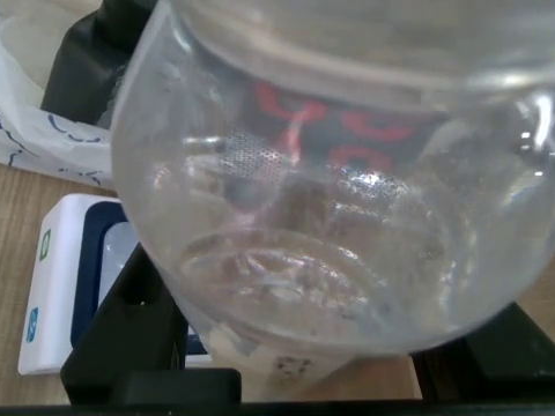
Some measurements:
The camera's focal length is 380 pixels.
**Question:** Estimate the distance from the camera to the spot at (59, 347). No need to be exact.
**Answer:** About 21 cm

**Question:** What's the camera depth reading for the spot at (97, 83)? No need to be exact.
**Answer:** About 23 cm

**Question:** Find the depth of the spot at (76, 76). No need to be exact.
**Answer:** About 23 cm

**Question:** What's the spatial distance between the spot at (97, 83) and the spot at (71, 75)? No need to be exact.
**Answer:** About 2 cm

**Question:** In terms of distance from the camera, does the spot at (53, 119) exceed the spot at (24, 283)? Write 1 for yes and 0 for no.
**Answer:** 0

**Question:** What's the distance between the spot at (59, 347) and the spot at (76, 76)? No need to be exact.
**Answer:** About 17 cm

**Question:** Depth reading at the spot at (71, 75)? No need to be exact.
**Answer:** About 23 cm

